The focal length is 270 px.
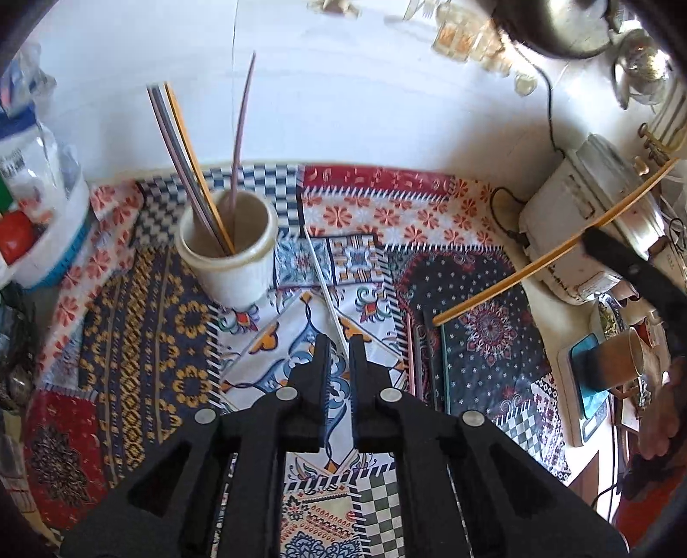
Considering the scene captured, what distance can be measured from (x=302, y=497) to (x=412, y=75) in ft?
1.54

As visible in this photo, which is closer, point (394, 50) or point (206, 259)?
point (206, 259)

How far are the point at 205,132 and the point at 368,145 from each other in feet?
0.72

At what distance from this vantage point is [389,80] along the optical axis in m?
0.25

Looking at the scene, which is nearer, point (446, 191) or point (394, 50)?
point (394, 50)

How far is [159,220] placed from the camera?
293 millimetres

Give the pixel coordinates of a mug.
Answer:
(623, 356)

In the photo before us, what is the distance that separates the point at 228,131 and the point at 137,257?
0.645 feet

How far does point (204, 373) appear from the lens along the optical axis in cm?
22.4

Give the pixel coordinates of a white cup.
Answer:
(232, 253)

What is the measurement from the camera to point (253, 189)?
345 mm

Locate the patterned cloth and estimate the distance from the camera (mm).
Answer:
(140,343), 215 mm

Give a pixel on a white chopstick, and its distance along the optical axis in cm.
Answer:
(323,282), 30.0 cm

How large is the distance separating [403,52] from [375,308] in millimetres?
305

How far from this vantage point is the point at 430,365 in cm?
27.6

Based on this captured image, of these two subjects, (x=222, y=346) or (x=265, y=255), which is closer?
(x=265, y=255)

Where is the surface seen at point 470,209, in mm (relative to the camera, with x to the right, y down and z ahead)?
(239, -129, 445)

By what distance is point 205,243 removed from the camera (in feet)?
0.73

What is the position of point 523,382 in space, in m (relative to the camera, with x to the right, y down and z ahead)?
(0.252, 0.146, 0.289)

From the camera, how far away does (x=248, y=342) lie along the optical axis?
0.25m

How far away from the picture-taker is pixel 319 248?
0.33 metres
